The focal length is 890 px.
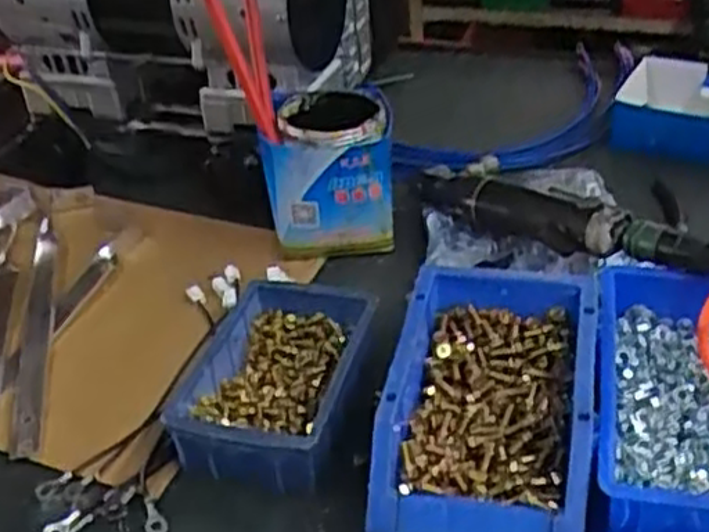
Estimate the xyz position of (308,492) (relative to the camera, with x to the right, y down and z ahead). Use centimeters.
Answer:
(-2.6, 12.7, 49.7)

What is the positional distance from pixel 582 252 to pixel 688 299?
79mm

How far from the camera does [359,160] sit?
2.173 ft

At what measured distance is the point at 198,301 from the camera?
0.680 metres

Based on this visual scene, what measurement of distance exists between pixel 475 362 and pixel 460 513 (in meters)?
0.110

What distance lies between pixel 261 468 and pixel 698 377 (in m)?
0.278

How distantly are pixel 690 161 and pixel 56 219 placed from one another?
1.859 ft

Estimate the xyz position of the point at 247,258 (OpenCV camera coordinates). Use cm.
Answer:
(-8.5, -0.6, 72.2)

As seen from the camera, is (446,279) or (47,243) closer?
(446,279)

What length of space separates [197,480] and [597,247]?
0.992 feet

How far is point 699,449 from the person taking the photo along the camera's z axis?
1.600 ft

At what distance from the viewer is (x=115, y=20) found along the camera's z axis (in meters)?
0.825

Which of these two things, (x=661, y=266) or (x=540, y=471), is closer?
(x=540, y=471)

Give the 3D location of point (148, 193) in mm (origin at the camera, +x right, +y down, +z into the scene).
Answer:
(-184, -65, 818)

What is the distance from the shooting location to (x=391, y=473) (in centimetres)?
46.9

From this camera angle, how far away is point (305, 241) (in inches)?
28.03

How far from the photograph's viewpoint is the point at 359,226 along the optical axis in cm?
70.5

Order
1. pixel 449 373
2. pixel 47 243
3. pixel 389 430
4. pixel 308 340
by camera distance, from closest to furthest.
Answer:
pixel 389 430
pixel 449 373
pixel 308 340
pixel 47 243

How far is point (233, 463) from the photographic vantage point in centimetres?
51.7

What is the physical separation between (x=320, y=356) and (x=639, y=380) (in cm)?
20.5

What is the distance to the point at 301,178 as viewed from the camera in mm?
673

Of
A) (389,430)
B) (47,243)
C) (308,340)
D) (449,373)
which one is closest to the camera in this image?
(389,430)

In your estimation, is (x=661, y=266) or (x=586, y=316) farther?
(x=661, y=266)
